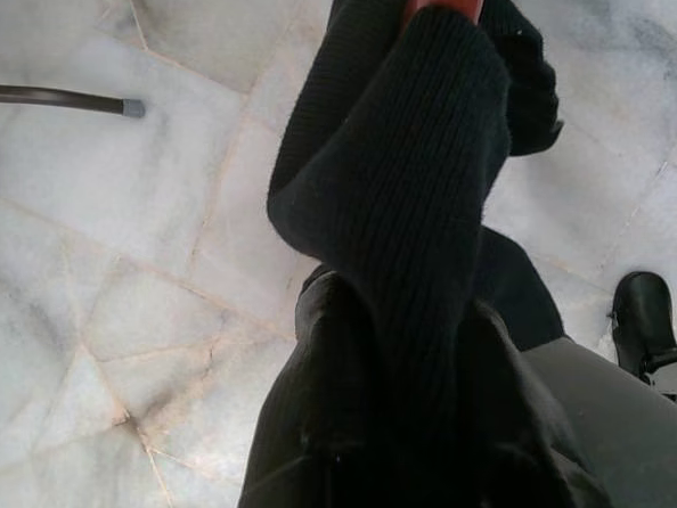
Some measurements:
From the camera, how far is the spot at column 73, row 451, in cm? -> 72.8
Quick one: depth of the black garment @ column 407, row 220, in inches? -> 2.5
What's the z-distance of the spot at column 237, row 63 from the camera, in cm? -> 66.1
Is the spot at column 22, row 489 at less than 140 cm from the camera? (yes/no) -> Yes
